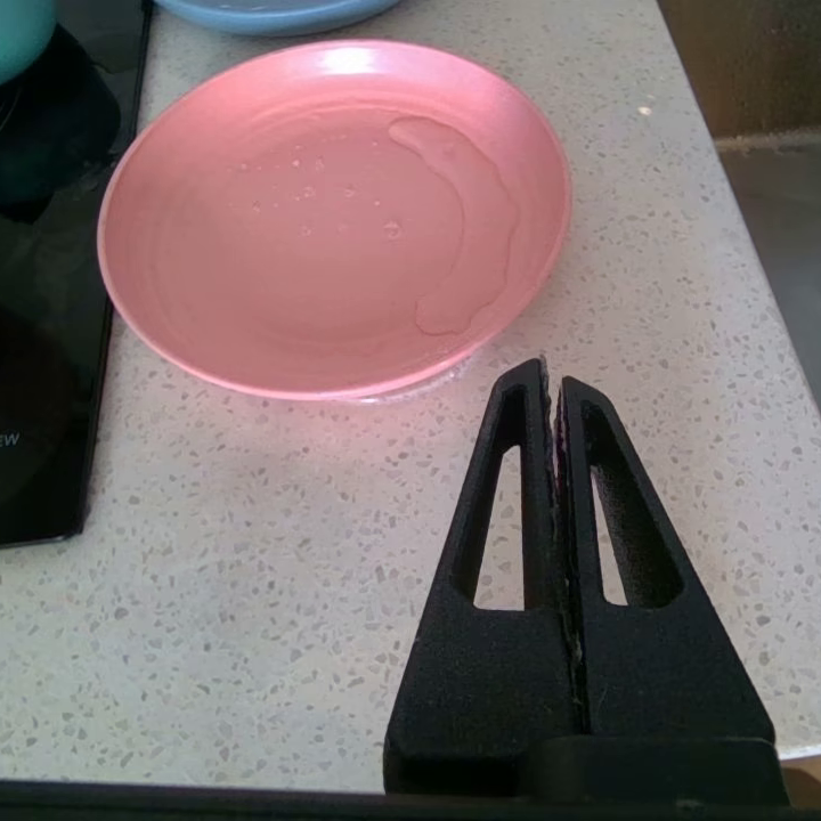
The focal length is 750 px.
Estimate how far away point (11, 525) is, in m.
0.288
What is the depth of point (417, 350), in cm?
30.3
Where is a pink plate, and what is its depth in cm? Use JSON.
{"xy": [333, 216], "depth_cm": 34.7}
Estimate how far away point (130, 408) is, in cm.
32.0
